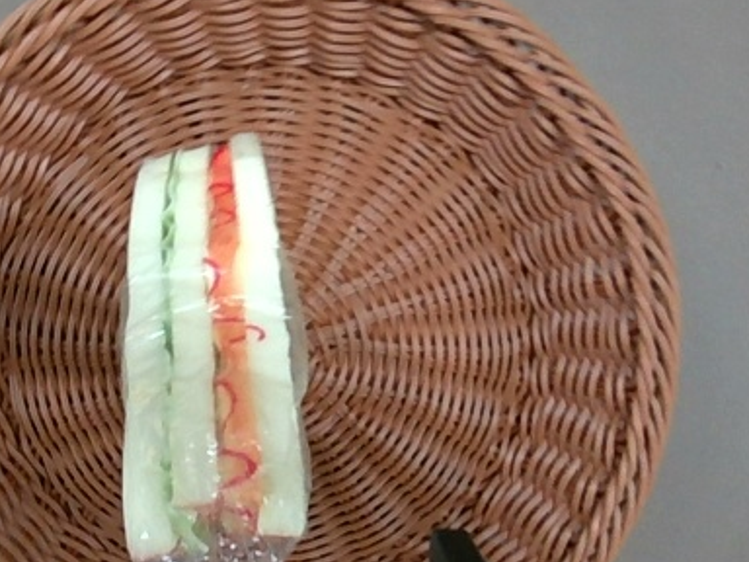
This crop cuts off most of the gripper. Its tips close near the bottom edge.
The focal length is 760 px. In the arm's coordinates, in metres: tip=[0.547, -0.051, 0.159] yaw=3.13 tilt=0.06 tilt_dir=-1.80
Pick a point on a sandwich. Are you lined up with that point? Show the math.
Sandwich: at (213, 365)
Going straight down, the gripper lands at: (219, 484)
Offset right in the image ≈ -0.003 m
Offset up in the image ≈ 0.026 m
Image right, in the arm's axes = (cos(yaw), sin(yaw)) = (cos(3.13), sin(3.13)) = (-1.000, 0.012)
Image up, in the arm's axes = (-sin(yaw), cos(yaw)) = (-0.012, -1.000)
Move = offset right × image right + offset up × image up = -0.003 × (-1.000, 0.012) + 0.026 × (-0.012, -1.000) = (0.003, -0.026) m
Goal = tip + move = (0.547, -0.051) + (0.003, -0.026) = (0.550, -0.077) m
Distance to move = √(0.003² + (-0.026)²) = 0.026 m
Lined up (within 0.02 m)? 0.026 ≥ 0.02, so no
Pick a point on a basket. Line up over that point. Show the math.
Basket: at (480, 309)
Going straight down, the gripper lands at: (219, 484)
Offset right in the image ≈ 0.100 m
Offset up in the image ≈ 0.032 m
Image right, in the arm's axes = (cos(yaw), sin(yaw)) = (cos(3.13), sin(3.13)) = (-1.000, 0.012)
Image up, in the arm's axes = (-sin(yaw), cos(yaw)) = (-0.012, -1.000)
Move = offset right × image right + offset up × image up = 0.100 × (-1.000, 0.012) + 0.032 × (-0.012, -1.000) = (-0.100, -0.031) m
Goal = tip + move = (0.547, -0.051) + (-0.100, -0.031) = (0.447, -0.082) m
Distance to move = √((-0.100)² + (-0.031)²) = 0.105 m
Lined up already (within 0.02 m)? 0.105 ≥ 0.02, so no
